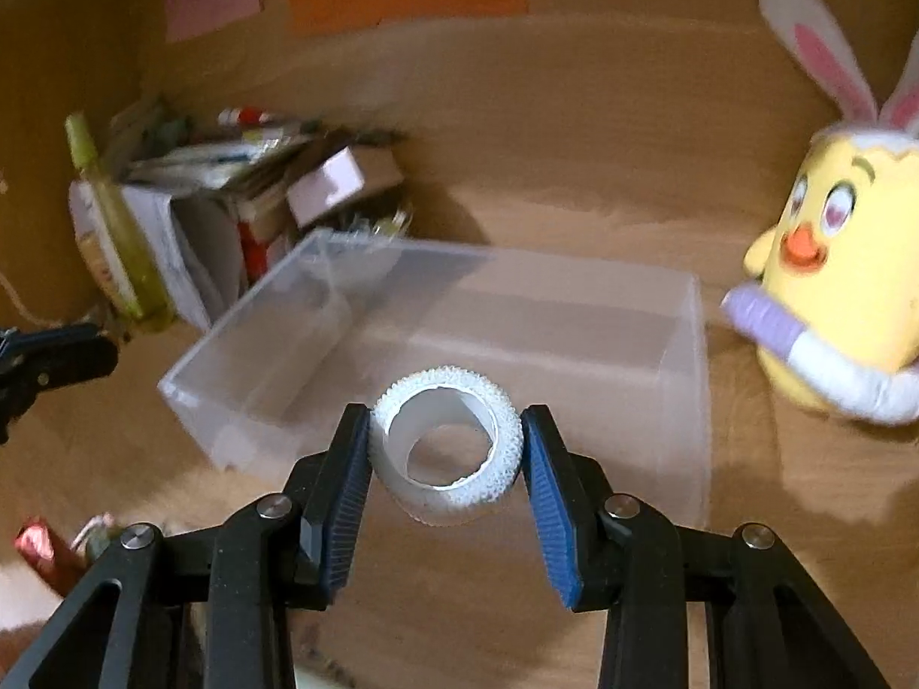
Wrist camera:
Q1. Ignore everything else; how wide is the white tape roll at column 436, row 397? Measure in m. No need to be exact.
A1. 0.04 m

